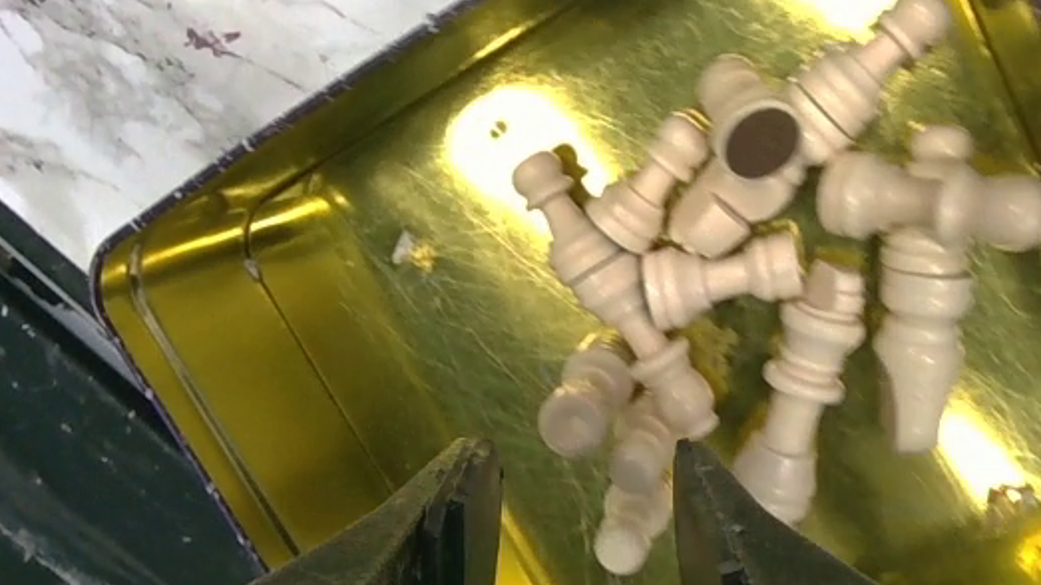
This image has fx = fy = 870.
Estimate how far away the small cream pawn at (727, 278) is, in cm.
17.2
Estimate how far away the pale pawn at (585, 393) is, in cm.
18.2
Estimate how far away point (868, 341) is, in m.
0.186
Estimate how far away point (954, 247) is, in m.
0.158
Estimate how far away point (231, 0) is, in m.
0.198
